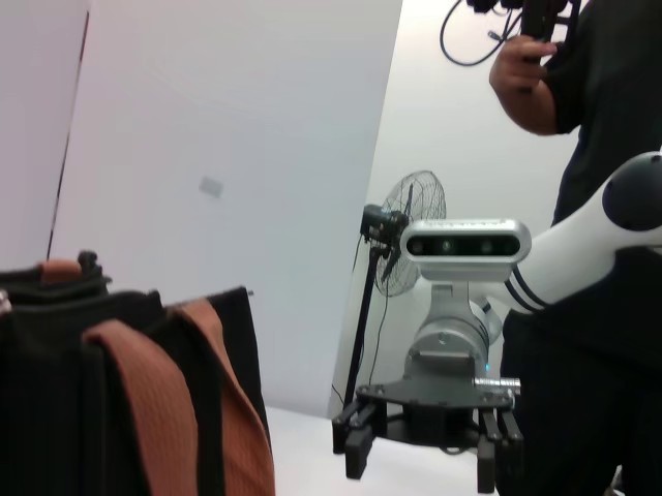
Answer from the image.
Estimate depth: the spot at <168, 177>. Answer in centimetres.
83
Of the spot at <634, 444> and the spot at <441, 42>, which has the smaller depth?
spot at <634, 444>
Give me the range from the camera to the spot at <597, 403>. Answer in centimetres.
86
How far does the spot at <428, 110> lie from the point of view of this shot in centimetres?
243
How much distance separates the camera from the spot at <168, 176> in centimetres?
83
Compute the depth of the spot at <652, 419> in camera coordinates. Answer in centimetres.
82
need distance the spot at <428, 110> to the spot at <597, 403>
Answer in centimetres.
174
